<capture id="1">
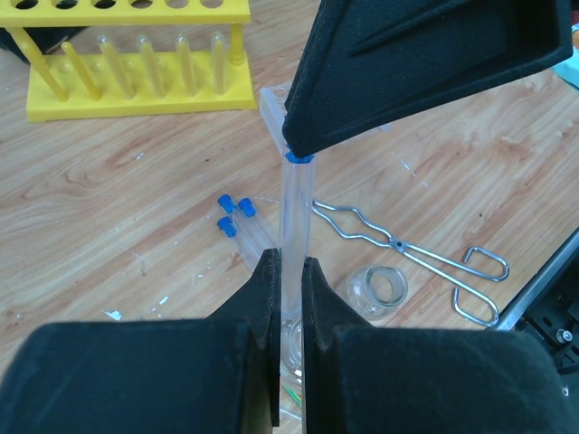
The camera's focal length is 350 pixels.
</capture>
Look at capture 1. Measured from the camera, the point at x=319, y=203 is 36.6 centimetres away.
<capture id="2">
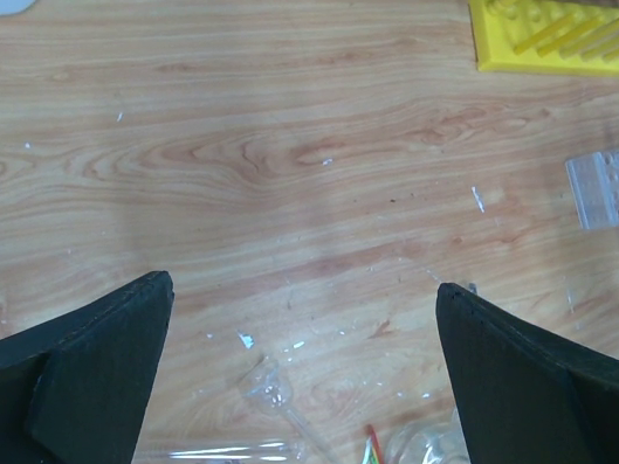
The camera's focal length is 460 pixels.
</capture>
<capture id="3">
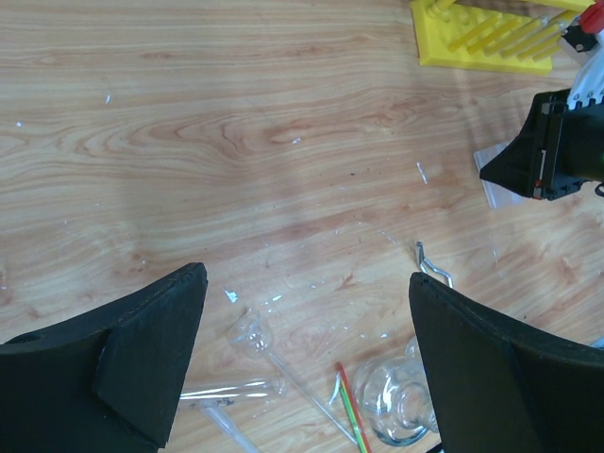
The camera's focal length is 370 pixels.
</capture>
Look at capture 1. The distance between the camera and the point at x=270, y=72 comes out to 42.5 centimetres.
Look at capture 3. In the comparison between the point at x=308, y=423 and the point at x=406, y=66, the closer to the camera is the point at x=308, y=423.
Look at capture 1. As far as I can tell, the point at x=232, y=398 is 3.1 centimetres from the camera.
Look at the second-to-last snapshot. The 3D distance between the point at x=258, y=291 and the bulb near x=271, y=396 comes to 8.1 centimetres.
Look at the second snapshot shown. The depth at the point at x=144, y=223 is 33.1 centimetres.
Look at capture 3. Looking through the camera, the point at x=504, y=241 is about 47.0 centimetres away.
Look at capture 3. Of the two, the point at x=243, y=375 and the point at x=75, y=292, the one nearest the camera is the point at x=75, y=292.
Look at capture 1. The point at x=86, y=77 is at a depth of 33.7 centimetres.
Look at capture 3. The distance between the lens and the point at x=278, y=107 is 35.7 centimetres.
